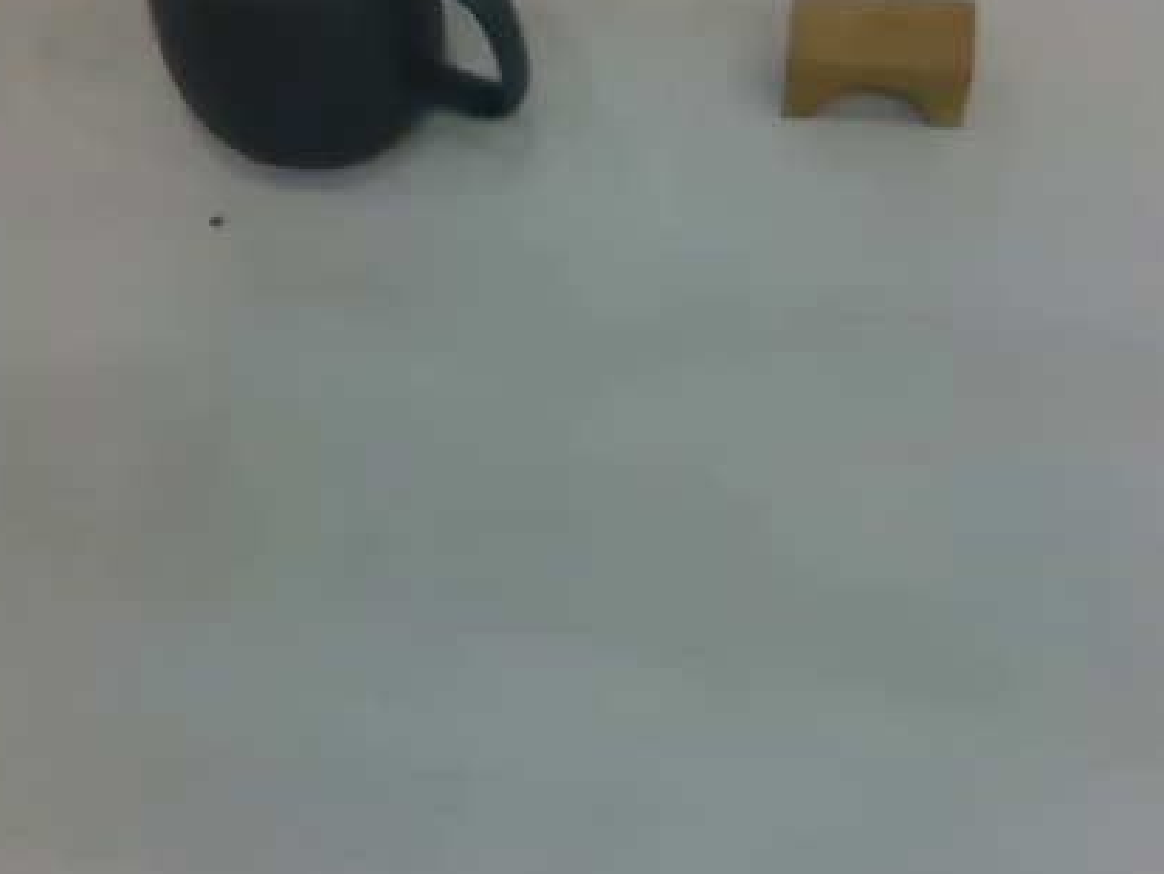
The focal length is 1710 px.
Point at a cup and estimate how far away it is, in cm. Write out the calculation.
Position in the image: (291, 52)
Opposite edges: (156, 36), (525, 36)
Size in the image = 525 - 156 = 369 px
True size: about 11.2 cm
Depth = focal length * true size / size in the image = 1710 * 11.2 / 369 = 51.9 cm
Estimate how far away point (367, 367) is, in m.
0.540
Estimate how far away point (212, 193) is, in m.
0.570
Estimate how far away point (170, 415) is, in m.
0.535
